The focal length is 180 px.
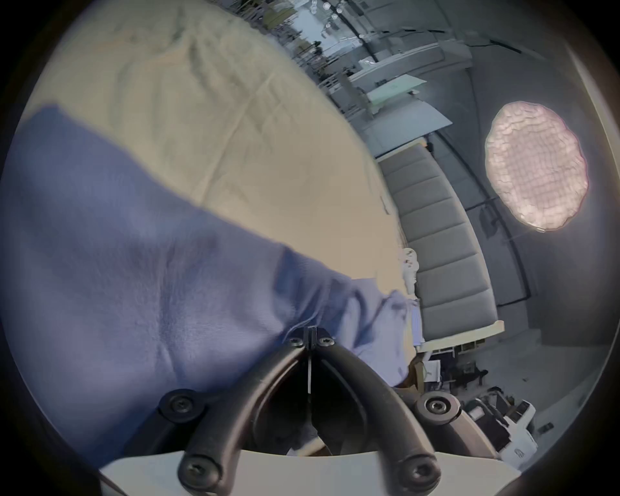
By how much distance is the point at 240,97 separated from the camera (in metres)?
0.15

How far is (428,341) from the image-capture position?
633 millimetres

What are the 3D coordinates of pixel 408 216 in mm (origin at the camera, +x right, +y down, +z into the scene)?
(512, -170, 861)

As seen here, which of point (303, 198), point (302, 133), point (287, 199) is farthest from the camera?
point (302, 133)

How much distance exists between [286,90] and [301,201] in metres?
0.28

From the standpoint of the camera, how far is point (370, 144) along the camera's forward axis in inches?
106.22

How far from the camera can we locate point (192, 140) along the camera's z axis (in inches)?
3.83

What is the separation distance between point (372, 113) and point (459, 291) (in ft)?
11.90

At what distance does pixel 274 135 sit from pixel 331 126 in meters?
0.35

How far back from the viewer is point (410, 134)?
217.3cm

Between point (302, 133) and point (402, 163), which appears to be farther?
point (402, 163)

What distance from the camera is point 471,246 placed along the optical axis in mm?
613

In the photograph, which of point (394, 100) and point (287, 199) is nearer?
point (287, 199)

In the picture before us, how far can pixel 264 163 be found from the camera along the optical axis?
157mm

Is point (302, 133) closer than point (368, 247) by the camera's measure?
Yes

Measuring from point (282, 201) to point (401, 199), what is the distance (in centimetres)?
95.0

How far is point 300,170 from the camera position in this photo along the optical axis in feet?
0.69

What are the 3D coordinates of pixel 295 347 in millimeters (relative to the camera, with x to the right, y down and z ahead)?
(-7, 48, 82)

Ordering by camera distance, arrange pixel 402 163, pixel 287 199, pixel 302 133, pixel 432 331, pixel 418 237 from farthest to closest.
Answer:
pixel 402 163 → pixel 418 237 → pixel 432 331 → pixel 302 133 → pixel 287 199

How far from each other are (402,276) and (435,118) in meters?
3.03

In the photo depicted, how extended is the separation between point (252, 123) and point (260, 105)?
0.180 ft

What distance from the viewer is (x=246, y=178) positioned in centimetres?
13.4

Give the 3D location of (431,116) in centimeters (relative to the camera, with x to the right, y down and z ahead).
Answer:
(195.4, -214.1, 201.8)
